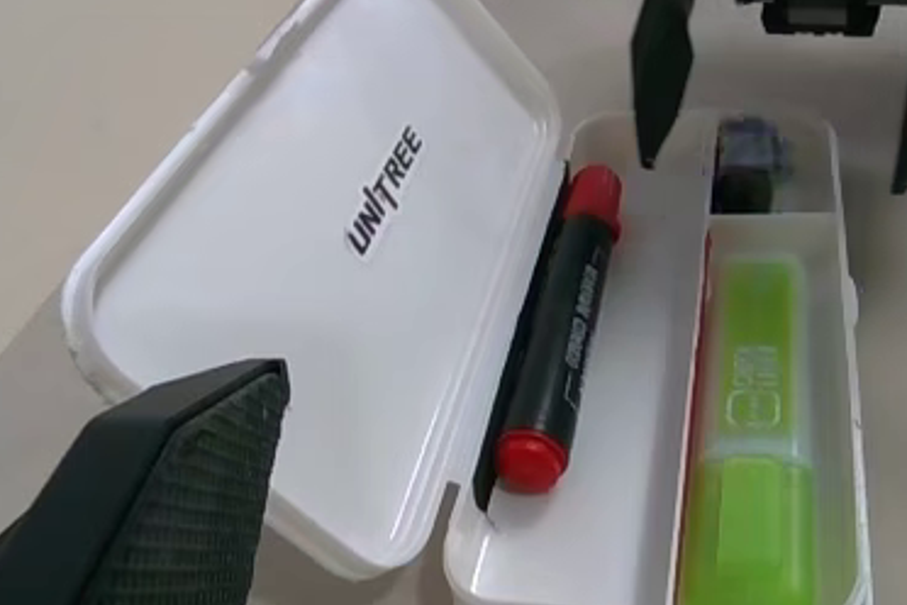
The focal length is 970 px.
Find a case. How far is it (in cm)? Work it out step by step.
Location: (381, 550)
Endpoints: (167, 156), (862, 483)
Span in pixels = sqrt((862 - 167)^2 + (483 - 156)^2) = 768 px
Actual span: about 15.8 cm
Depth = focal length * actual span / span in pixels = 970 * 15.8 / 768 = 20.0 cm
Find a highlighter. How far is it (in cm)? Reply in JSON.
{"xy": [754, 437], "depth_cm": 21.9}
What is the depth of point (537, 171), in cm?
30.3
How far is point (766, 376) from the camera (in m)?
0.23
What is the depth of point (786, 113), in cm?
31.7
